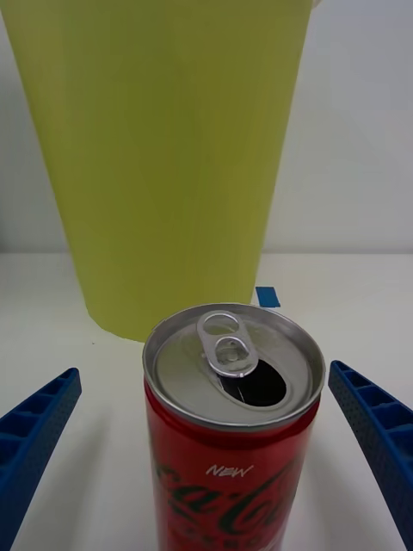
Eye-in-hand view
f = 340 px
Behind point (x=234, y=430), at a greater camera distance, sits point (x=372, y=311), by 232 mm.
Relative to the camera, point (x=311, y=301) is deeper than point (x=73, y=479) by 155 mm.
Point (x=361, y=497) is at a depth of 163 mm.
Checking point (x=144, y=492) against point (x=290, y=79), the farther from the camera turns out to be point (x=290, y=79).
The distance of point (x=73, y=479) from point (x=234, y=430) is about 134 mm.
Going straight from point (x=144, y=492) to point (x=290, y=79) covers 247 mm.
